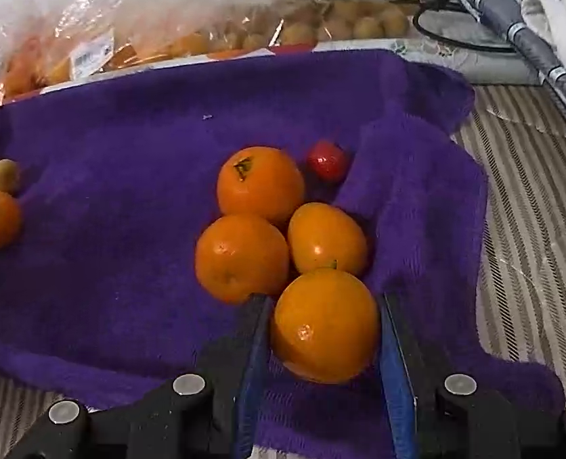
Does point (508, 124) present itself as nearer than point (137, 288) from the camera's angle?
No

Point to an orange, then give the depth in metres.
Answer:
[325, 325], 0.103 metres

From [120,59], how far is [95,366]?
0.254m

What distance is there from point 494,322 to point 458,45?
0.180m

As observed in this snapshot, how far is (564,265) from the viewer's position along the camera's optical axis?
165 millimetres

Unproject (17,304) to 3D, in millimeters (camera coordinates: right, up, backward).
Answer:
(-159, -47, -209)

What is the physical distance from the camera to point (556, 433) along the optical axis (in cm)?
6.2

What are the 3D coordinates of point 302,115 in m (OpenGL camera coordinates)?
(0.012, 0.069, -0.246)

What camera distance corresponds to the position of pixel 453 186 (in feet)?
0.544

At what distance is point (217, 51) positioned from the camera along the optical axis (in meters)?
0.303

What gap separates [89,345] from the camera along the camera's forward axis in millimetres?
186

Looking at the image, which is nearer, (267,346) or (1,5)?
(267,346)

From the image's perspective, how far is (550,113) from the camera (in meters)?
0.227

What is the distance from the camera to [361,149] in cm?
20.3

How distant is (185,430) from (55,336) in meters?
0.159

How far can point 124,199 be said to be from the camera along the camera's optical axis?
24.1 cm

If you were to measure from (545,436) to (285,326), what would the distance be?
68mm
